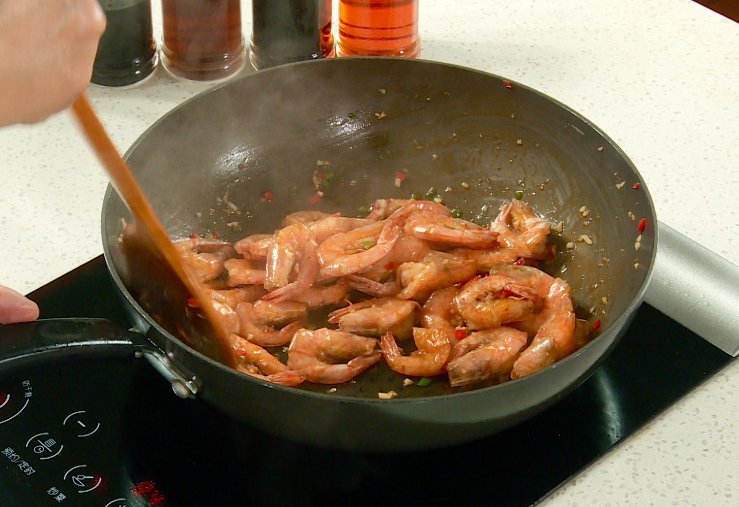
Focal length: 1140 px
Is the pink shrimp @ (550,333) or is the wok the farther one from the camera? The wok
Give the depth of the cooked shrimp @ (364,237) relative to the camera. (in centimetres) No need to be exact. Approx. 72 cm
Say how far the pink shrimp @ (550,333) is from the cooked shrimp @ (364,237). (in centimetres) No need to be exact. Approx. 15 cm
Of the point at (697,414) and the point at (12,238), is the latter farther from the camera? Yes
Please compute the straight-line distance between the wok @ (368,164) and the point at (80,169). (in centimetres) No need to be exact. Approx. 20 cm
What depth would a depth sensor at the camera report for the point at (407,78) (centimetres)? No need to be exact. Approx. 75 cm
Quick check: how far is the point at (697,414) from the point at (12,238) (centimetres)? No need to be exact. Approx. 42 cm
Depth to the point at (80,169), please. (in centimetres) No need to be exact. Approx. 77 cm
